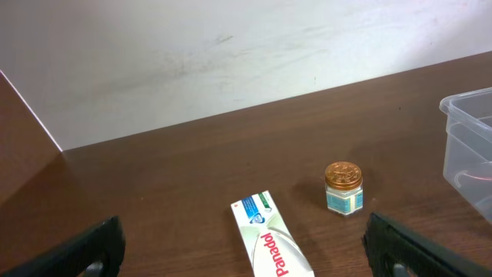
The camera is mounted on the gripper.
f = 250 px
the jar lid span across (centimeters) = 4
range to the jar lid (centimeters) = 28
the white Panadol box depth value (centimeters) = 23
